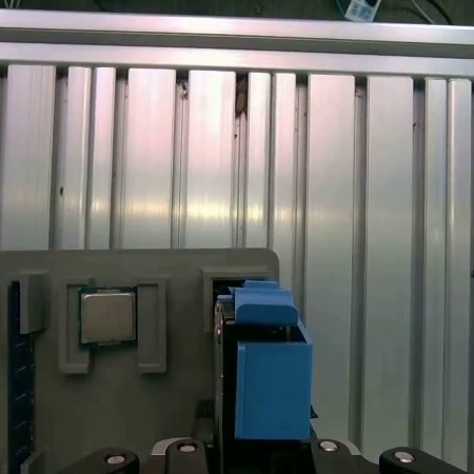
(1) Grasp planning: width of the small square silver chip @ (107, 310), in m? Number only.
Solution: 0.031
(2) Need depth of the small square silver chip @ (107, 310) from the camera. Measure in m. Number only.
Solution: 0.254
